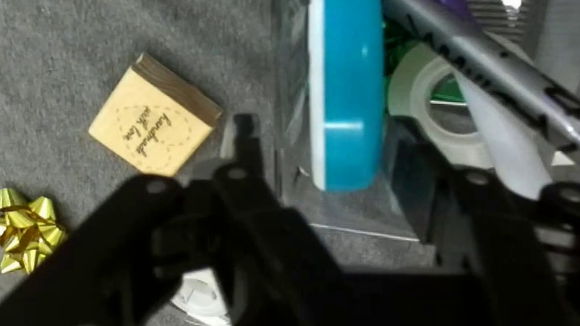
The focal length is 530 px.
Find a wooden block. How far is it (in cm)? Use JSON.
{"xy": [156, 118], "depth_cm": 26.8}
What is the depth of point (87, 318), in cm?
8.2
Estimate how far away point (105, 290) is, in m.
0.088
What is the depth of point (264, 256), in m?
0.090
